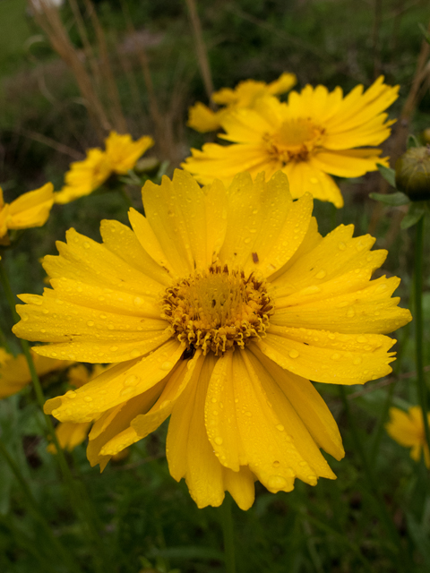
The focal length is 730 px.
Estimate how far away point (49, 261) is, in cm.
11.2
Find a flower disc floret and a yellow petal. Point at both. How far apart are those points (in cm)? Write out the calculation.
Flower disc floret: pixel (218, 309), depth ~ 11.2 cm
Yellow petal: pixel (115, 385), depth ~ 10.3 cm
Gap in the image plane ~ 1.8 cm
Depth gap = 11.2 - 10.3 = 0.9 cm
Straight-line distance = sqrt(gap in the image plane**2 + depth gap**2) = sqrt(1.8**2 + 0.9**2) = 2.0 cm
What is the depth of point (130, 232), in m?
0.12
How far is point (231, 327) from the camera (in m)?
0.11
